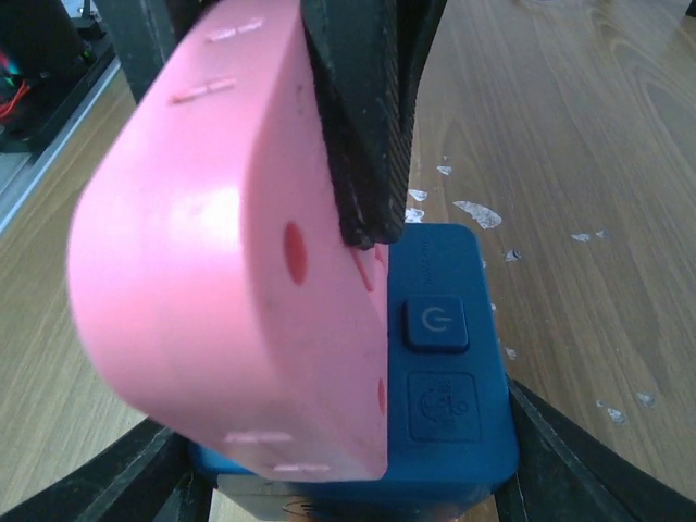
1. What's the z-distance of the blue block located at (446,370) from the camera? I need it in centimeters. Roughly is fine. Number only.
8
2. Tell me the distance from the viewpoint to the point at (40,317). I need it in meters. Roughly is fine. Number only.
0.20
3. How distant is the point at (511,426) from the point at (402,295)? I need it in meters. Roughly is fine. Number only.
0.03
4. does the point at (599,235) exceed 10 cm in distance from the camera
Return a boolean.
true
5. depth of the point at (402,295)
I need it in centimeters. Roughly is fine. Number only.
8
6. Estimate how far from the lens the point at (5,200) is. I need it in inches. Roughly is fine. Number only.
10
